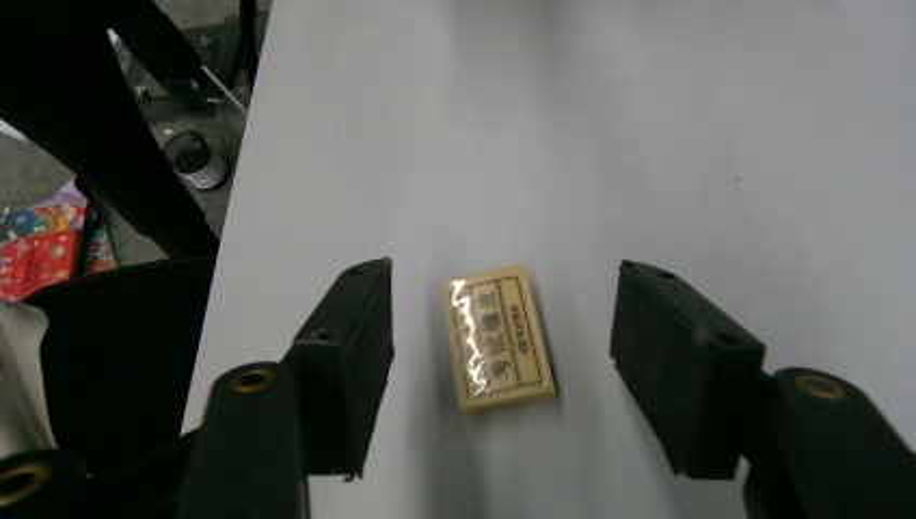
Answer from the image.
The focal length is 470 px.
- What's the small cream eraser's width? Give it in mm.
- 22 mm
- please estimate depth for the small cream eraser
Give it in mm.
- 113 mm
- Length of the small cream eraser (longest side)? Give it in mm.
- 33 mm
